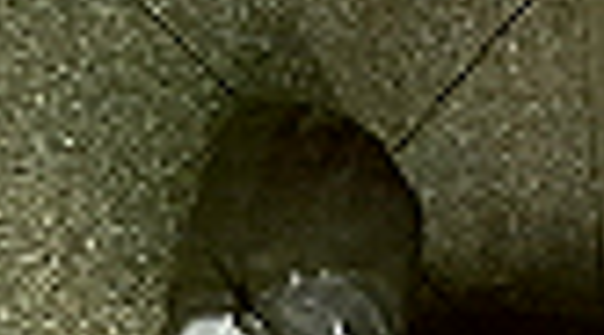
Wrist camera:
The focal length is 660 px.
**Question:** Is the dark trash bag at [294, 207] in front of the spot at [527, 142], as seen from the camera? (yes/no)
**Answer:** Yes

